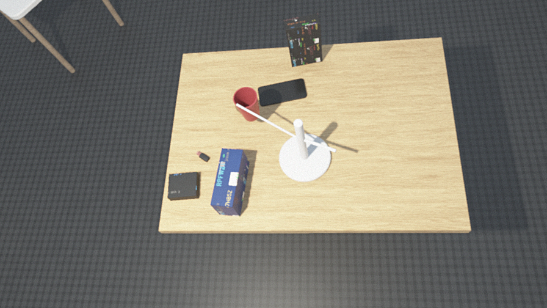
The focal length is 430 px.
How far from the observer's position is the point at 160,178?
202.6 cm

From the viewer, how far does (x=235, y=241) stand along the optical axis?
1855 mm

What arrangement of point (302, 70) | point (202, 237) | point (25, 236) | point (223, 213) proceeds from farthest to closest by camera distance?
point (25, 236)
point (202, 237)
point (302, 70)
point (223, 213)

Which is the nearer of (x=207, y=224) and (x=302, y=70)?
(x=207, y=224)

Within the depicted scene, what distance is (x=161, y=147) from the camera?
209.3cm

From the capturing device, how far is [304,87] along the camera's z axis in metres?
1.326

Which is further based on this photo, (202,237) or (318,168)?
(202,237)

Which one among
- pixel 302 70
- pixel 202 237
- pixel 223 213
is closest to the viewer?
pixel 223 213

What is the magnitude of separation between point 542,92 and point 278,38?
1.265 m

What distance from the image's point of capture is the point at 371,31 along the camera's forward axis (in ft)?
7.186

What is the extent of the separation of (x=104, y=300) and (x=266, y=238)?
740 millimetres

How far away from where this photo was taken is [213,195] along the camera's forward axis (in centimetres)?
112.9

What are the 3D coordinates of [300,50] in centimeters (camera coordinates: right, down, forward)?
(8.0, -31.2, 129.8)

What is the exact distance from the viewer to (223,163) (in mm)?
1163

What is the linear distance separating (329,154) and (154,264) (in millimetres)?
1047

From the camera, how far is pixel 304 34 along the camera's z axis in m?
1.235

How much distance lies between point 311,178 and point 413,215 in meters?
0.286

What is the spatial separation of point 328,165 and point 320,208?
12.5 centimetres

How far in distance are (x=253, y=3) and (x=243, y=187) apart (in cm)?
149.1

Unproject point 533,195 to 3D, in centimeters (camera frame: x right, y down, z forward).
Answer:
(106.0, 16.8, 175.6)

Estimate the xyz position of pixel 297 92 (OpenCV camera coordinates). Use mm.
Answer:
(74, -188, 1321)

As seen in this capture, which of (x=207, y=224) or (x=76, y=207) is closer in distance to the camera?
(x=207, y=224)

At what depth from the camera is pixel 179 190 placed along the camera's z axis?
122.4 cm
